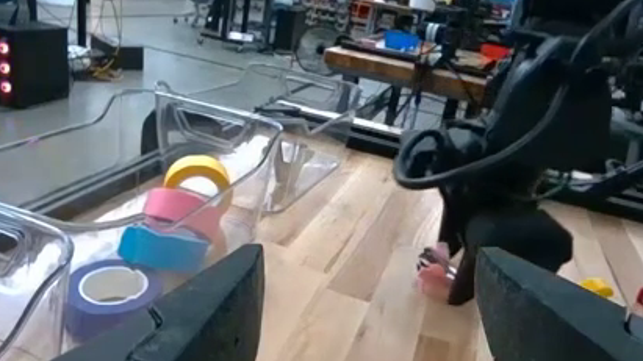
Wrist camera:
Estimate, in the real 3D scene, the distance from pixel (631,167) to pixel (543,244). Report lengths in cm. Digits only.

46.3

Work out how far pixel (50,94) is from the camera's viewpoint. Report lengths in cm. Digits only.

354.6

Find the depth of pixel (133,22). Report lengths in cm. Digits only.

503.1

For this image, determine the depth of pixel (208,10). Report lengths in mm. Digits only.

5096

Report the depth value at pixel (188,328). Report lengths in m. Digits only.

0.068

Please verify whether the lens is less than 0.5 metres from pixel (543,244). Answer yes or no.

Yes

